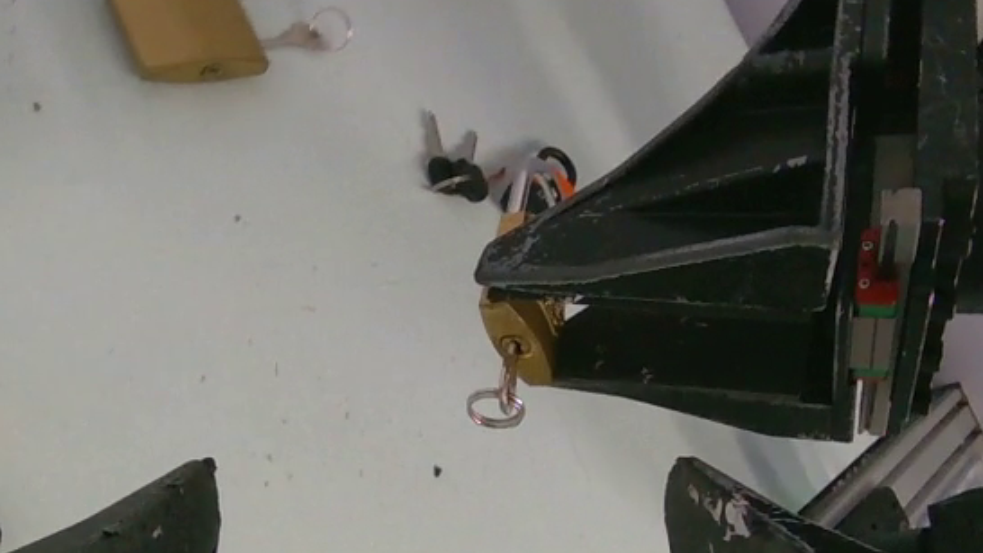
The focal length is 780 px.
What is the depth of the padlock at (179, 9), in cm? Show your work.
Actual span ≈ 6.3 cm
Edges: (115, 17), (240, 3)
Apparent span = sqrt((240 - 115)^2 + (17 - 3)^2) = 126 px
Distance from the camera = focal length * actual span / apparent span = 780 * 6.3 / 126 = 39.0 cm
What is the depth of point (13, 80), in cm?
33.4
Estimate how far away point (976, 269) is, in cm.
16.2
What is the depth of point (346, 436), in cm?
36.9
